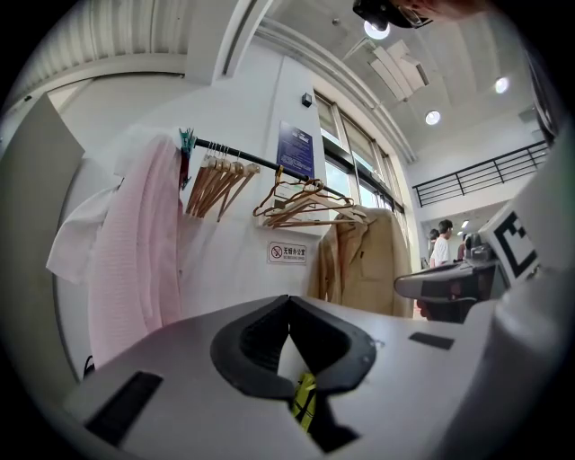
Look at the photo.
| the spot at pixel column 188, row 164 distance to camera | 0.34 m |
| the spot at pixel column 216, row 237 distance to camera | 0.58 m |
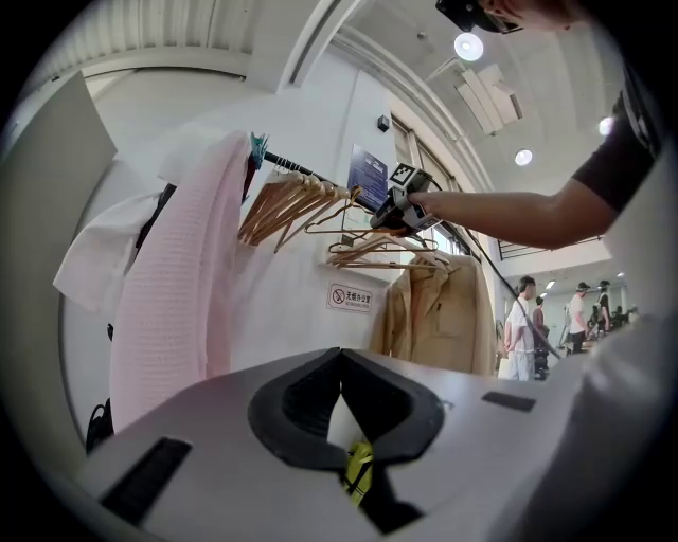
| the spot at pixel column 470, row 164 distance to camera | 3.19 m |
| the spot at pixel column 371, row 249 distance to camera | 0.63 m |
